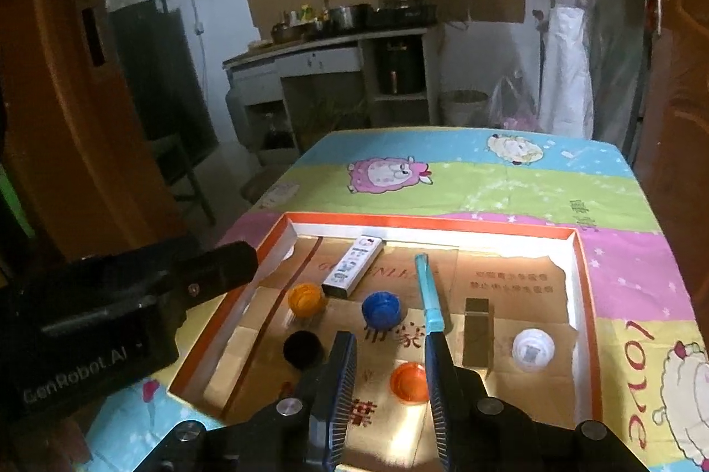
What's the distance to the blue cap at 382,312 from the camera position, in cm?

26.0 cm.

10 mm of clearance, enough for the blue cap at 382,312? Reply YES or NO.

NO.

